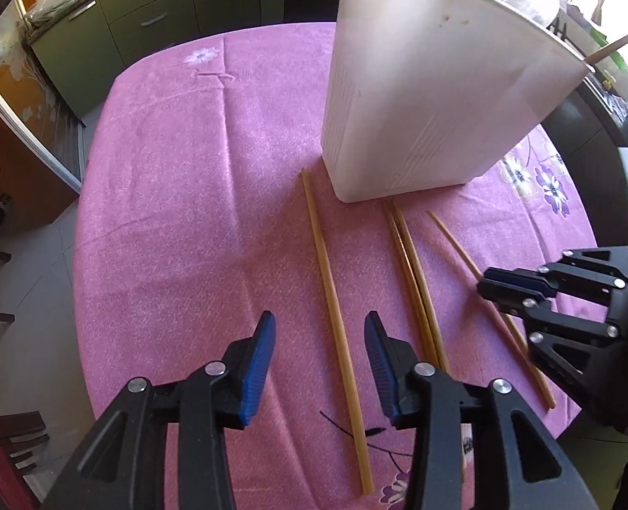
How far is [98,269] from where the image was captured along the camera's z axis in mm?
158

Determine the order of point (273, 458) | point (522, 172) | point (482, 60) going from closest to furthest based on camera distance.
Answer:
point (482, 60) < point (273, 458) < point (522, 172)

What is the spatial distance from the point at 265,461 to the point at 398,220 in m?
0.193

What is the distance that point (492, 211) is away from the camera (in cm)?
19.9

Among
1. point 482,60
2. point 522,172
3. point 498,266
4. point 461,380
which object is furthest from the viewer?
point 522,172

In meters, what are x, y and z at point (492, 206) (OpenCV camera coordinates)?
(0.162, -0.044, 0.200)

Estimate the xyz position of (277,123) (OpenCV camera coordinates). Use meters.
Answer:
(-0.031, -0.112, 0.205)

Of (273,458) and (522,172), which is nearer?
(273,458)

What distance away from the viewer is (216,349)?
0.153 meters

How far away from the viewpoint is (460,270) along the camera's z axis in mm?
181

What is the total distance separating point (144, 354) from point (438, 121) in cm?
22.3

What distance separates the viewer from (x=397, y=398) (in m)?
0.069

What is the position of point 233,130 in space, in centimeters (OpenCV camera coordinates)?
(-6.8, -10.5, 19.9)

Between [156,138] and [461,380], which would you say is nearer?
[461,380]

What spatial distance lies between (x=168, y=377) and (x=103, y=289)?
84 millimetres

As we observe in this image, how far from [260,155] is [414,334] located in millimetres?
173

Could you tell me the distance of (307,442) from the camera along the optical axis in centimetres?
14.0

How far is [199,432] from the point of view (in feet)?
0.170

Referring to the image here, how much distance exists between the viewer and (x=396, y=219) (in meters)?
0.187

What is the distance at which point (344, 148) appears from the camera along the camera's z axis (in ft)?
0.440

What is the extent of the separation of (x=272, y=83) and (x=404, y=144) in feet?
0.570

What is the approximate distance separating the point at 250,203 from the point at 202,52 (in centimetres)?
23.8

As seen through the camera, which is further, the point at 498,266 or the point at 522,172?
the point at 522,172
